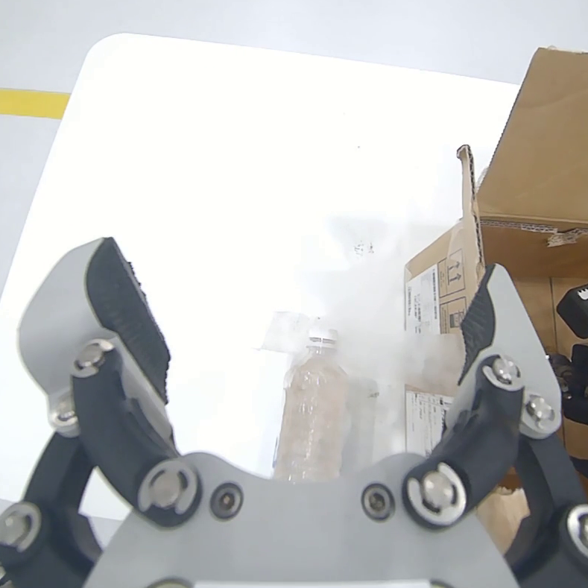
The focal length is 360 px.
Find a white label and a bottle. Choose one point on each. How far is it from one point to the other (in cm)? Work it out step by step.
White label: pixel (426, 409), depth ≈ 34.2 cm
Bottle: pixel (314, 428), depth ≈ 35.4 cm
Gap in the image plane ≈ 11.2 cm
Depth gap = 35.4 - 34.2 = 1.2 cm
Distance = √(gap in the image plane² + depth gap²) = √(11.2² + 1.2²) = 11.3 cm
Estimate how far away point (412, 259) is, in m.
0.41
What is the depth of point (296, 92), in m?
0.49
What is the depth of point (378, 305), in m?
0.41
